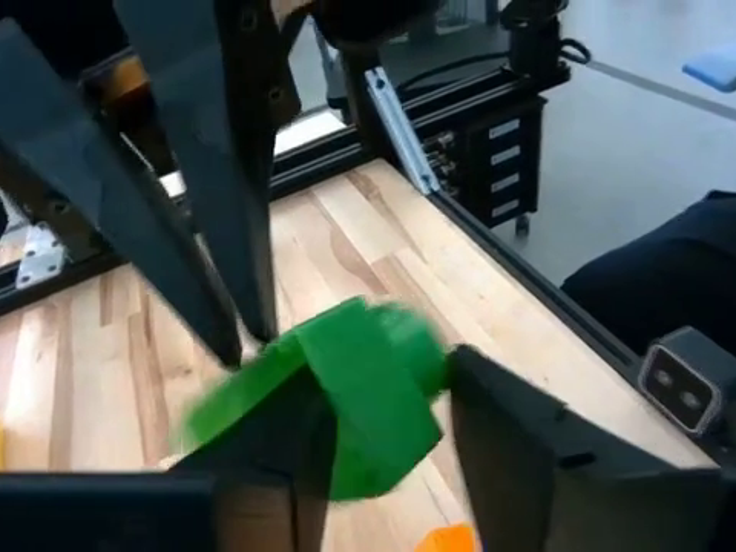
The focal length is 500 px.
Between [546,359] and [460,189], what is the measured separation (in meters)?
0.38

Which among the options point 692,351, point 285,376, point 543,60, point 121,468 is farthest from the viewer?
point 543,60

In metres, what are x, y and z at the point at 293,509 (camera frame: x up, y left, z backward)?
(-0.030, 0.010, -0.062)

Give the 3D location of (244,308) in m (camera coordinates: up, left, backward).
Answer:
(-0.006, 0.023, -0.090)

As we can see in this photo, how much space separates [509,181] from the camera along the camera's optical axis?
0.71 m

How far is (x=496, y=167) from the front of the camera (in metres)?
0.69

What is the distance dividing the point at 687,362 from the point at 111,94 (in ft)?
0.99

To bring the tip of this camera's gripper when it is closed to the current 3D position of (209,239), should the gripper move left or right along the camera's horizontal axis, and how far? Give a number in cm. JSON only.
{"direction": "left", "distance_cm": 3.5}

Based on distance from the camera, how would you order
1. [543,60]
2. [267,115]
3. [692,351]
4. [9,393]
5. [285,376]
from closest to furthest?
1. [285,376]
2. [267,115]
3. [692,351]
4. [9,393]
5. [543,60]

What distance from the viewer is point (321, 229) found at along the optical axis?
0.53 metres

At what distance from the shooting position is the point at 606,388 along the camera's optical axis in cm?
33.7

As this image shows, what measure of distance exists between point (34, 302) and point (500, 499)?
0.61 metres

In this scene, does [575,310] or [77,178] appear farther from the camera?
[575,310]

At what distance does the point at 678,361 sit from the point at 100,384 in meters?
0.44

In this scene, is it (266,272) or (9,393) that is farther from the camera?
(9,393)

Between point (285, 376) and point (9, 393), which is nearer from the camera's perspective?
point (285, 376)

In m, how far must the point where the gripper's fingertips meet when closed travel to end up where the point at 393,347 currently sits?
0.02

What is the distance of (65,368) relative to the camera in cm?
45.0

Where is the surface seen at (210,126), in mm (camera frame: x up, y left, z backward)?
(29, 31, -95)

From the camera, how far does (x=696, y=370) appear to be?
27.6cm

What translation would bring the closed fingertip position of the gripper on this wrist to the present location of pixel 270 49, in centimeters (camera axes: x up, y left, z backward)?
(7.3, 2.8, -0.6)

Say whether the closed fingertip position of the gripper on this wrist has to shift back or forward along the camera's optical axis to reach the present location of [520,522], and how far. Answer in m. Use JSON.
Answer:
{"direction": "back", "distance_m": 0.039}

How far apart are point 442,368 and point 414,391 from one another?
0.48 inches

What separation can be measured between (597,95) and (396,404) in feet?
7.23

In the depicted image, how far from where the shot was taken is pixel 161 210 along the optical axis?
96 mm

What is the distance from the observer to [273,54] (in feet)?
0.39

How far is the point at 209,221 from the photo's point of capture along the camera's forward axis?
92 mm
